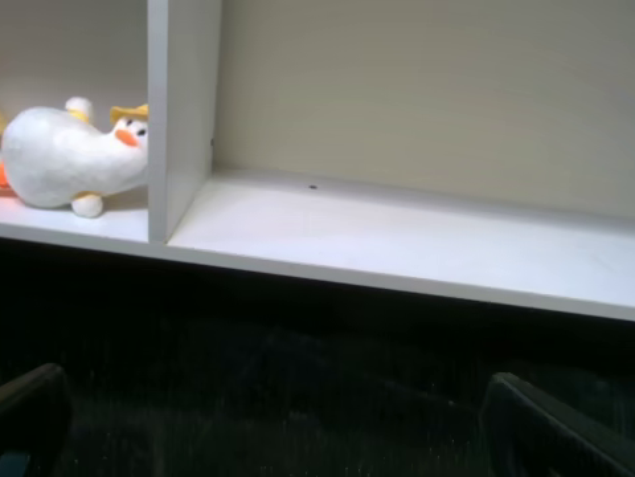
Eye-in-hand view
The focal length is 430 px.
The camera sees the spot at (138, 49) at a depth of 0.41 metres.
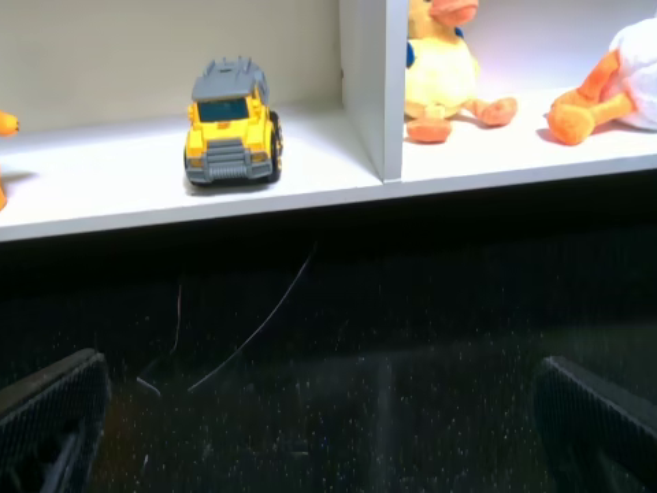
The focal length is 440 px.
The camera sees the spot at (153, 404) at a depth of 0.27 metres.
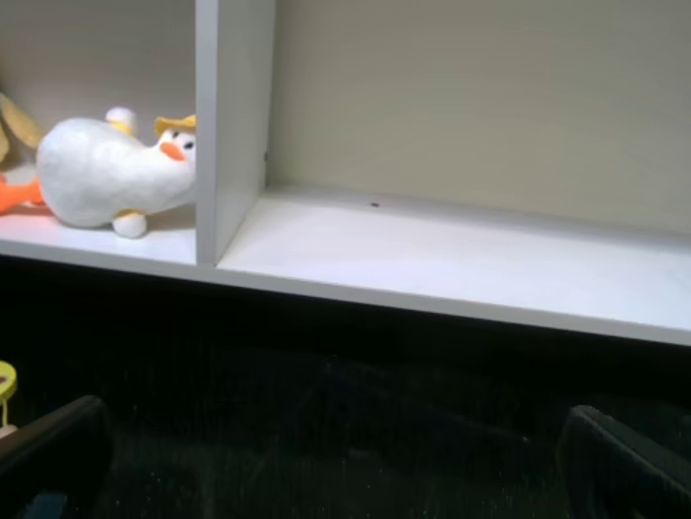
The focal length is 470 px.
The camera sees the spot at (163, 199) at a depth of 0.32 metres.
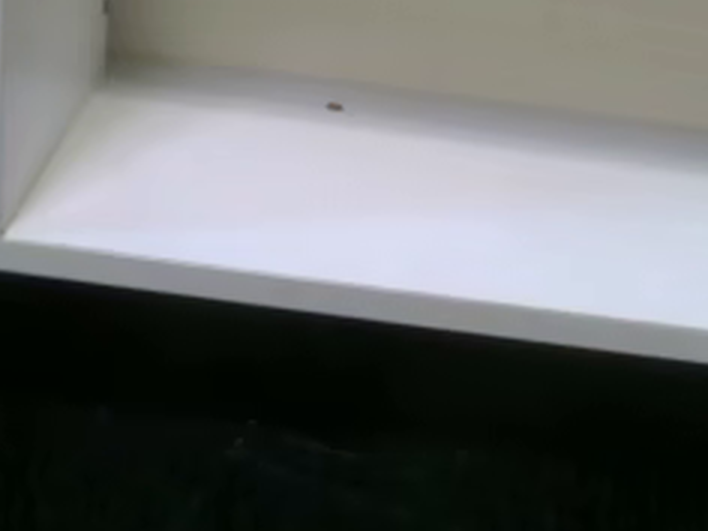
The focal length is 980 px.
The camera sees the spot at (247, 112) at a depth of 0.43 metres.
